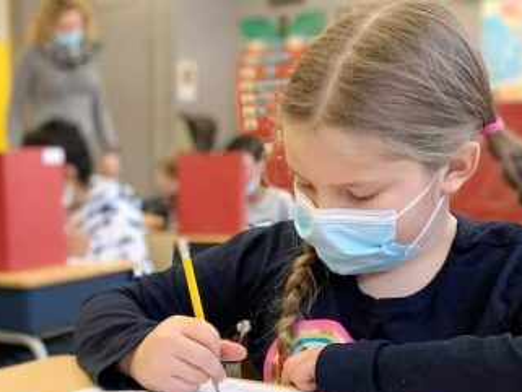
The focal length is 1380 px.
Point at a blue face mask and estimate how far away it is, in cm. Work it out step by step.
Position in the image: (358, 235)
Endpoints: (296, 231), (423, 236)
Apparent size = √((423 - 296)² + (236 - 231)²) = 127 px
Actual size ≈ 9.9 cm
Depth = focal length · actual size / apparent size = 1380 · 9.9 / 127 = 107.6 cm
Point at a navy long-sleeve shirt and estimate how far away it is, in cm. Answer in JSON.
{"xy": [436, 334], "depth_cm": 109.1}
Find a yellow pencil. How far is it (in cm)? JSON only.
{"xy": [192, 288], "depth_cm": 107.4}
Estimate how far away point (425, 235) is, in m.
1.090
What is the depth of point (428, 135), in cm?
105.2
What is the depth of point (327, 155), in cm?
105.1
